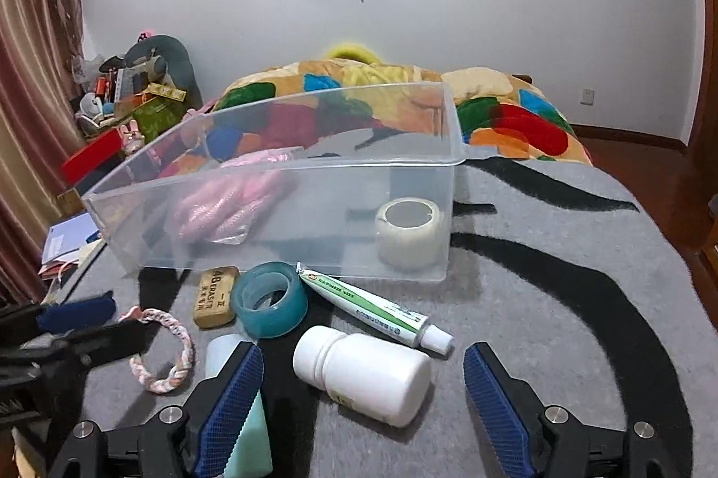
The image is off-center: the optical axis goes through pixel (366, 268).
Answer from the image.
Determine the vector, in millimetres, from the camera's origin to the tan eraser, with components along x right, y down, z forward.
(-81, 18, 172)

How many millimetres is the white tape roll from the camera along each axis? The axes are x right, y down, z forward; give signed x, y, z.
(23, -16, 152)

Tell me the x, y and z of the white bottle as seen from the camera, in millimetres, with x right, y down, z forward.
(3, 38, 107)

